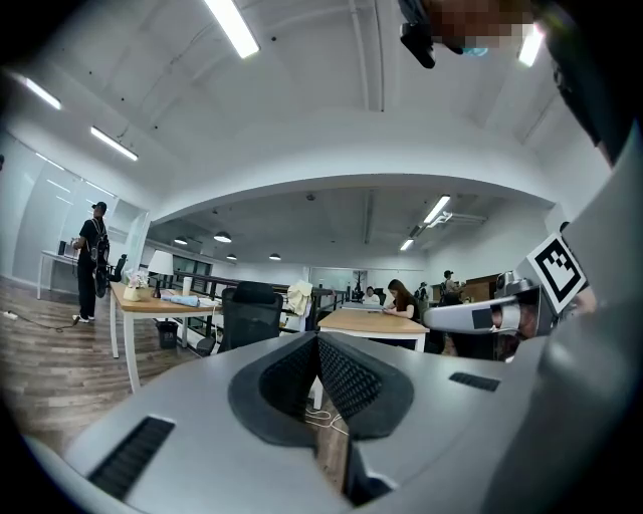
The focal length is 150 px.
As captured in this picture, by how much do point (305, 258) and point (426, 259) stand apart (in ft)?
17.550

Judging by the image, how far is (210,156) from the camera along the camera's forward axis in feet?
8.087

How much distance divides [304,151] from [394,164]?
112.9cm

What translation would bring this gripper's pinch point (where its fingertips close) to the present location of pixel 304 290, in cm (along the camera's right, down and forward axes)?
(-12.8, 23.3, 116.1)

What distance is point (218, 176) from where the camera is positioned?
7.047 feet

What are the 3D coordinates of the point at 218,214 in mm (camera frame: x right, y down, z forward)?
(-3664, -1571, 4833)

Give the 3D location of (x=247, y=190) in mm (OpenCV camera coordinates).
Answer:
(-942, -888, 1798)

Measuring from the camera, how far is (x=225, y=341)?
891mm

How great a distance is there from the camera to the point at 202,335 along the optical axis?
1.573m

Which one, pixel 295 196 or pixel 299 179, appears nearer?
pixel 299 179

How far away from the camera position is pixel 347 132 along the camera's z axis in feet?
5.418

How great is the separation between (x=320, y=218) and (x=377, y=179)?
12.188ft

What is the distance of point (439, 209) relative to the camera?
2771mm

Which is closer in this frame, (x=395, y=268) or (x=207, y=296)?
(x=207, y=296)

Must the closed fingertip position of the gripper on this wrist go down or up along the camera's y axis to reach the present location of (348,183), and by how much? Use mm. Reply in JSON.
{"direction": "up", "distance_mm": 876}

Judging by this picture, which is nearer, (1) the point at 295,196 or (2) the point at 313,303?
(2) the point at 313,303

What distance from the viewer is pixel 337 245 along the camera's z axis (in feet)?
21.892

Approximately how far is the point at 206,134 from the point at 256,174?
2.102 meters

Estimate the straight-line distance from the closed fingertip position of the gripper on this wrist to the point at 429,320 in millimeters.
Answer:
118

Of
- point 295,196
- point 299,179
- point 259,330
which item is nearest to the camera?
point 259,330

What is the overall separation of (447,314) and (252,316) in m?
1.257

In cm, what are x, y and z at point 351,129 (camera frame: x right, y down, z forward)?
(43.0, -172.1, 164.6)

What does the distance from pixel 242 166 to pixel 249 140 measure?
2.286ft

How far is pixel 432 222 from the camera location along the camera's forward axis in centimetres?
332.7

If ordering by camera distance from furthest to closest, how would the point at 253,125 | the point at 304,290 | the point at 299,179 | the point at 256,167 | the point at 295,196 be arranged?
the point at 295,196 → the point at 253,125 → the point at 256,167 → the point at 299,179 → the point at 304,290

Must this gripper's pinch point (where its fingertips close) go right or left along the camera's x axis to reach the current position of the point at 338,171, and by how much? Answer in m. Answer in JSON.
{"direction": "right", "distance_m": 0.198}

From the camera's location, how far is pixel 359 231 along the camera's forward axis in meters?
5.667
